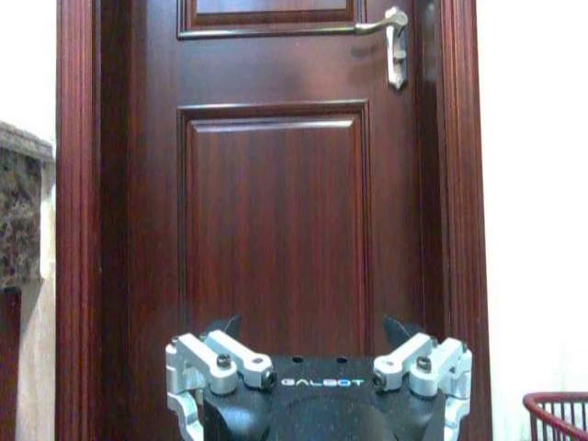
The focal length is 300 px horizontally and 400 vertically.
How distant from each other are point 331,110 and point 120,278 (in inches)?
21.41

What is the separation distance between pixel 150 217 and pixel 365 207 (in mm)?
492

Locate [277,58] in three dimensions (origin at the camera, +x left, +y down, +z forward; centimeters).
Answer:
(4.8, -29.0, 69.4)

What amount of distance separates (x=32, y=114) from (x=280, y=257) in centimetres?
53.3

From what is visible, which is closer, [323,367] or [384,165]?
[323,367]

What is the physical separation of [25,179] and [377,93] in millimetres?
713

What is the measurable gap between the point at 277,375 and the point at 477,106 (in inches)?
24.19

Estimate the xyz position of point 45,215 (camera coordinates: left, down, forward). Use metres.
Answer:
(0.488, -0.012, 0.568)

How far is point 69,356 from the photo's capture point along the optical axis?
0.557m

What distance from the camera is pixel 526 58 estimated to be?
58.8 centimetres

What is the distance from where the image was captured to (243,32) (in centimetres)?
69.6

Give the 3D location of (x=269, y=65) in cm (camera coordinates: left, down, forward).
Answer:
(6.7, -27.7, 69.3)

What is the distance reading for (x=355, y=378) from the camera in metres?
0.126

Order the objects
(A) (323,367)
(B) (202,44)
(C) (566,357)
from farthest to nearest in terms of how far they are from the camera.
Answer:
(B) (202,44) > (C) (566,357) > (A) (323,367)

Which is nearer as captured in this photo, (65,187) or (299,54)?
(65,187)

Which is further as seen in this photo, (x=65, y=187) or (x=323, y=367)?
(x=65, y=187)

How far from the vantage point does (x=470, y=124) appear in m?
0.575

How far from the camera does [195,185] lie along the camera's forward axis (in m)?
0.683

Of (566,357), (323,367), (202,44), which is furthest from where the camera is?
(202,44)

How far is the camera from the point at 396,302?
2.206ft

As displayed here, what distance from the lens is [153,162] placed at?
0.680m

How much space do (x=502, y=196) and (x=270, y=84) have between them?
519 millimetres

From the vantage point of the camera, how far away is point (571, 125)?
1.899 ft
